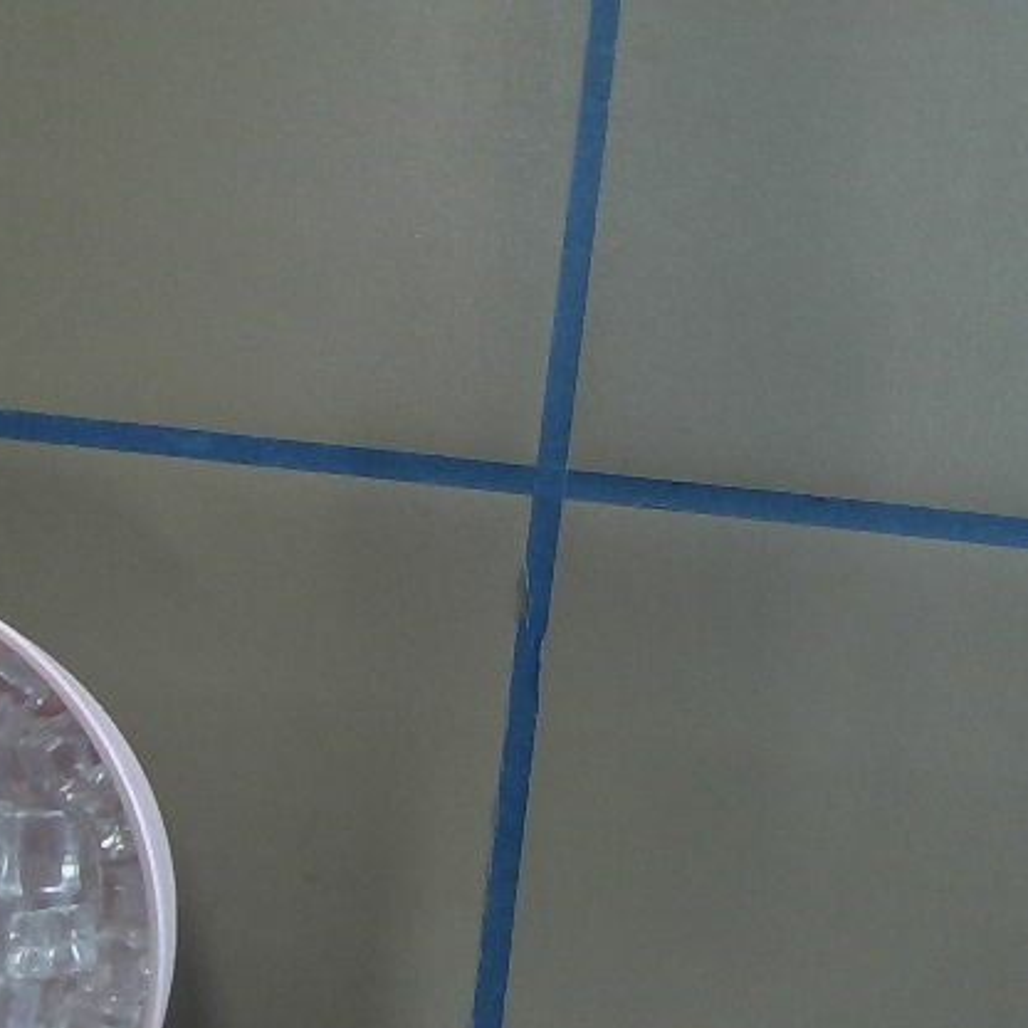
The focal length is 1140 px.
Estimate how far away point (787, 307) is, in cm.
38.8
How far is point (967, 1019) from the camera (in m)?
0.366
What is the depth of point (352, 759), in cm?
38.0
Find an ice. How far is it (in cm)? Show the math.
Position in the image: (48, 940)
Opposite edges: (9, 946), (98, 937)
Size in the image = √((98 − 9)² + (946 − 937)²) = 89 px
Physical size ≈ 2.5 cm
Distance = focal length × physical size / size in the image = 1140 × 2.5 / 89 = 32.0 cm
